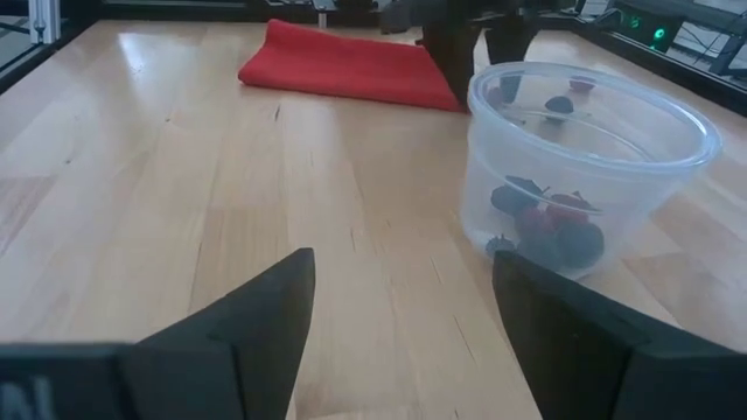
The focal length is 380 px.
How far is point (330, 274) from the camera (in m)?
0.202
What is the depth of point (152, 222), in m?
0.222
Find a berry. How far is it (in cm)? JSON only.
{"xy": [579, 237], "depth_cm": 18.3}
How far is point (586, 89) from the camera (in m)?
0.221
